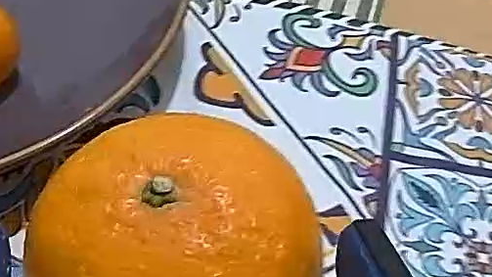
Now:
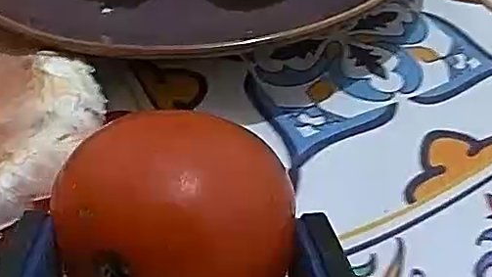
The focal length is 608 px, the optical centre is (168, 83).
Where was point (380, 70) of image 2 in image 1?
hidden
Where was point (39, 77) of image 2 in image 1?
out of view
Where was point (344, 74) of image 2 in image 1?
hidden
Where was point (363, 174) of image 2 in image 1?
out of view
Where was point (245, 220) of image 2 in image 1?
out of view
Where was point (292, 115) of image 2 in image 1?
out of view
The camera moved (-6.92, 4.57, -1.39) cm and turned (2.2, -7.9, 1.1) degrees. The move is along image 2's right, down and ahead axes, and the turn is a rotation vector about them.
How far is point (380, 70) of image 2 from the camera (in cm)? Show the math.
In image 1: hidden, so can't triangulate
Estimated depth ~ 19.0 cm
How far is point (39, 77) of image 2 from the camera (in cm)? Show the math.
In image 1: out of view, so can't triangulate
Estimated depth ~ 16.9 cm
